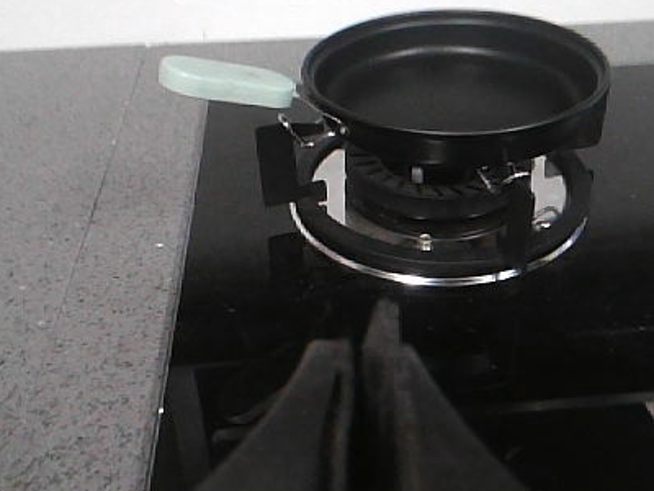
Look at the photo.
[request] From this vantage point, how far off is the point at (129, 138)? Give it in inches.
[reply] 22.3
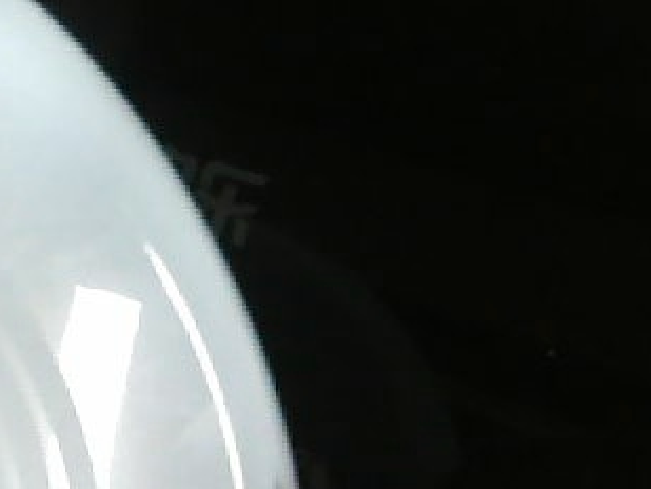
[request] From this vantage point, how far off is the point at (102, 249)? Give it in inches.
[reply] 5.2
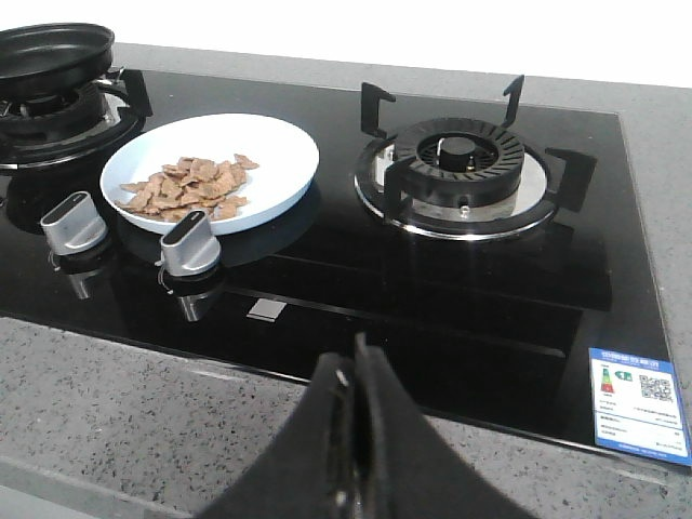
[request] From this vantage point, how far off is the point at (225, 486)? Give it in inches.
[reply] 10.7
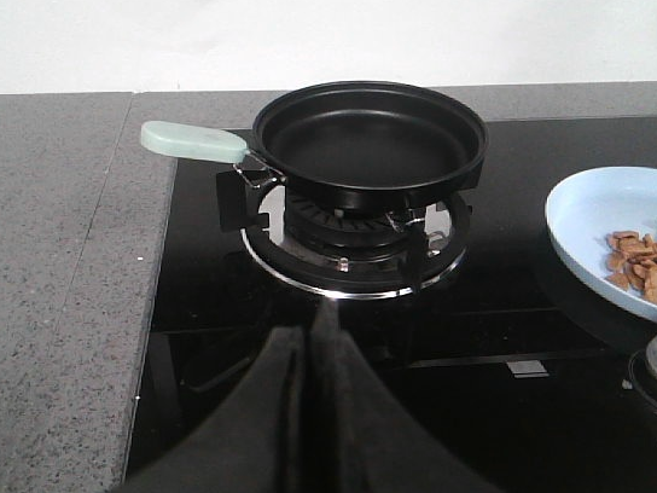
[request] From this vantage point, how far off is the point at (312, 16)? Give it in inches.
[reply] 24.9
